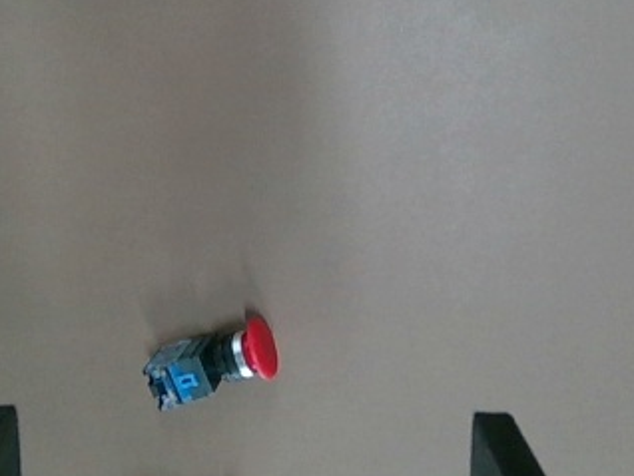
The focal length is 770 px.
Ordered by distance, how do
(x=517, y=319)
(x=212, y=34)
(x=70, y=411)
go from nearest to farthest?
(x=212, y=34) → (x=517, y=319) → (x=70, y=411)

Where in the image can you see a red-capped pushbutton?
(222, 357)

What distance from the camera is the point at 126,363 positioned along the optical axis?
1.722ft

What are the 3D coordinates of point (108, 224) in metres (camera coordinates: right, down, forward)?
(-0.135, -0.010, 0.499)

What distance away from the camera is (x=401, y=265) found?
19.59 inches

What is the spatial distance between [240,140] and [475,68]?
0.15 metres

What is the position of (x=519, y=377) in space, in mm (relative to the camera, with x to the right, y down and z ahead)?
(131, 89, 515)

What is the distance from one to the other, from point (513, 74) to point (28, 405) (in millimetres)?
388

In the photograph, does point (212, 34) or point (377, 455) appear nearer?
point (212, 34)

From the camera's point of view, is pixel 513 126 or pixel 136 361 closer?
pixel 513 126

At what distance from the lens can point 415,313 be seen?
0.51 meters

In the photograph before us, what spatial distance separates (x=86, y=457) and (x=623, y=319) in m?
0.37

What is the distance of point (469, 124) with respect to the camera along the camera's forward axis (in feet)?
1.55

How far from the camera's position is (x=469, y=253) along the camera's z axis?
494 millimetres

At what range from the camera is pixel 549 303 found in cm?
50.0

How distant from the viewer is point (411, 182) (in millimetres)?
483

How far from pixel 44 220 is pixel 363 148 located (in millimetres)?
212

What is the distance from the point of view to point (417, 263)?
49.7cm
